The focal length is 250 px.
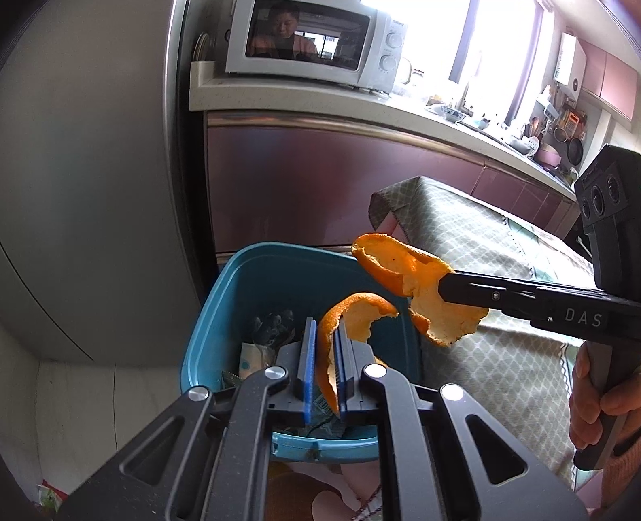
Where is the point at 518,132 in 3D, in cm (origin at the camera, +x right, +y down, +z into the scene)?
(140.9, -91.4, 117.4)

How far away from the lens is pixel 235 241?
1.782ft

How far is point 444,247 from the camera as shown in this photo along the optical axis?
0.231 metres

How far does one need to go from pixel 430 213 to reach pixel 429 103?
657 mm

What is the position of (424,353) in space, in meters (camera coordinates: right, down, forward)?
(0.082, 0.074, 0.175)

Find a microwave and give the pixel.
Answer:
(312, 39)

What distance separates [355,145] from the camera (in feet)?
1.482

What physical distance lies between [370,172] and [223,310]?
0.423 metres

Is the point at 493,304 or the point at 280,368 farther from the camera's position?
the point at 493,304

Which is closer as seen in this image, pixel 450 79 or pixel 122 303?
pixel 122 303

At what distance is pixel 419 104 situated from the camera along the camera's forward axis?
64.0 centimetres

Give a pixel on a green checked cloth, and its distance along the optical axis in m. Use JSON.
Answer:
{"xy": [482, 249], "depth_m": 0.245}

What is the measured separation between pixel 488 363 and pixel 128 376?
3.148 feet

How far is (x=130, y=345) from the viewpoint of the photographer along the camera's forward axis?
0.542m

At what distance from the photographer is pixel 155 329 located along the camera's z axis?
0.525 m

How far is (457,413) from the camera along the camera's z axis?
55 mm

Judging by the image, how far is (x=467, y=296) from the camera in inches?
5.25

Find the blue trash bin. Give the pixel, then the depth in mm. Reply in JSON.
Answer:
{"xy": [247, 290], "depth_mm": 271}

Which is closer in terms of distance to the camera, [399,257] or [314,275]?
[399,257]

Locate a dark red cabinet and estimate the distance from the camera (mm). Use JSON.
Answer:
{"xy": [320, 177], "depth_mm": 487}

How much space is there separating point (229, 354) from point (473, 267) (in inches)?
10.85
